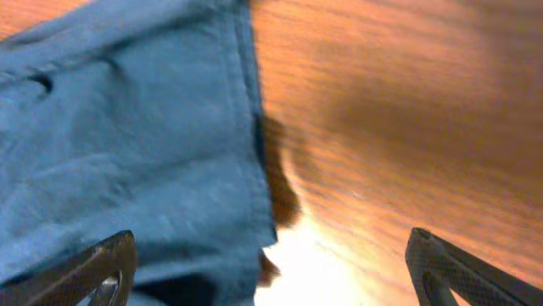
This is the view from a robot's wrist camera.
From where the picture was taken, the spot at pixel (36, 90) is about 24 cm away.
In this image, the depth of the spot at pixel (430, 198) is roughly 15 cm.
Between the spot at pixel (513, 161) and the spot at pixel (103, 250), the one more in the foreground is the spot at pixel (103, 250).
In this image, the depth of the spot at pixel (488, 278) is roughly 6 cm.
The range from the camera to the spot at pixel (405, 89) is 16 cm.
